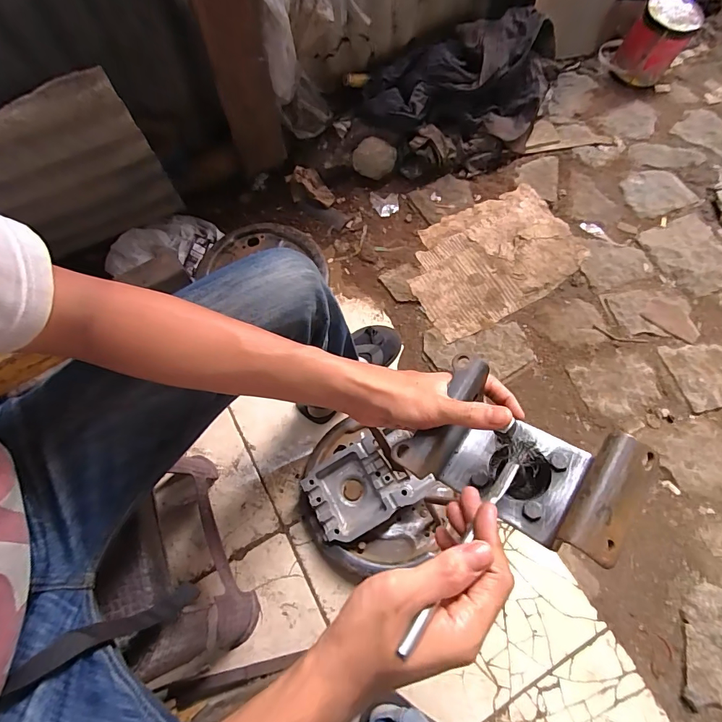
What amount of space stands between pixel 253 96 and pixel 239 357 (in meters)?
0.81

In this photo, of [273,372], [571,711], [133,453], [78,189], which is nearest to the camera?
[273,372]

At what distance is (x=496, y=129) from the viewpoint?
3.338ft

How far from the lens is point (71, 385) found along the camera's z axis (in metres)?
0.38

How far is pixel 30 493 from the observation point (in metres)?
0.37

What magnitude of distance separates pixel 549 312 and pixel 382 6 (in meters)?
0.76

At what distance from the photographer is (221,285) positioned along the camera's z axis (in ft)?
1.28

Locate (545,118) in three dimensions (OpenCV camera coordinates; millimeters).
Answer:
(515, -679, 1148)

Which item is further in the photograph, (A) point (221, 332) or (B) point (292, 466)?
(B) point (292, 466)

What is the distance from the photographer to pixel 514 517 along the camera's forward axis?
0.32 meters

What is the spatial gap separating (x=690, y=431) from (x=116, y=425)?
96.3cm

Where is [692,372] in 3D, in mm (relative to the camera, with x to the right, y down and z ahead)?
(676, 24, 837)

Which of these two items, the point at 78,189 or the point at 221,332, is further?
the point at 78,189

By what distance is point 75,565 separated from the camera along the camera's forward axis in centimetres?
38.4

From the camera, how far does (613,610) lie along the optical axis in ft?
2.25

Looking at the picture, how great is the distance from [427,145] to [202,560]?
3.386 ft

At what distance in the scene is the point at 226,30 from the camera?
77.8cm

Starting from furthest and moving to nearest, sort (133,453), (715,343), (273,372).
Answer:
(715,343), (133,453), (273,372)

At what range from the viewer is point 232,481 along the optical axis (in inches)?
31.32

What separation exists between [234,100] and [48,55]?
326 millimetres

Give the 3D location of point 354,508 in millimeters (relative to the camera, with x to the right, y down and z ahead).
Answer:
(-11, 259, 722)

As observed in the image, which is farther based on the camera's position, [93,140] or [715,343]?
[715,343]

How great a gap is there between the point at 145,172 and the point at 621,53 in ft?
4.44
